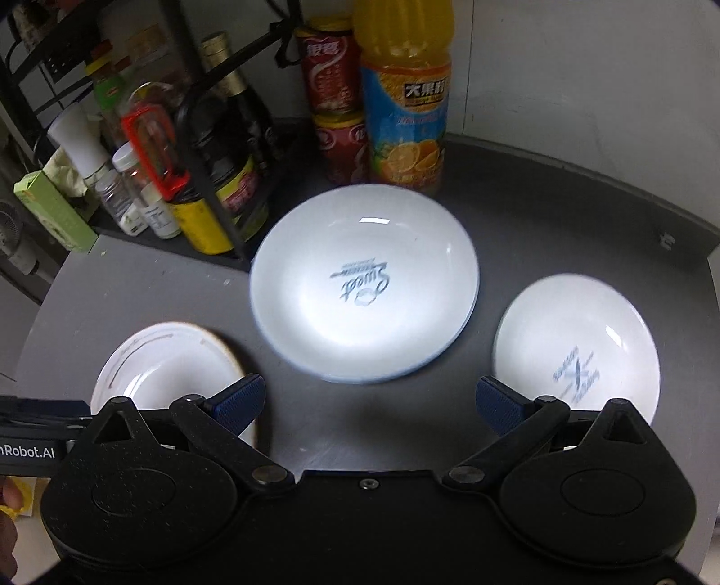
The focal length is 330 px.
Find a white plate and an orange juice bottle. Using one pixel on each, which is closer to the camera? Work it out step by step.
White plate: pixel (363, 283), depth ~ 31.1 cm
Orange juice bottle: pixel (403, 37), depth ~ 18.9 cm
Depths: 18.9 < 31.1
Closer to the camera: orange juice bottle
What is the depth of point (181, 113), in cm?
17.3
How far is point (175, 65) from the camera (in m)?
0.173
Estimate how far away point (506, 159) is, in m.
0.332
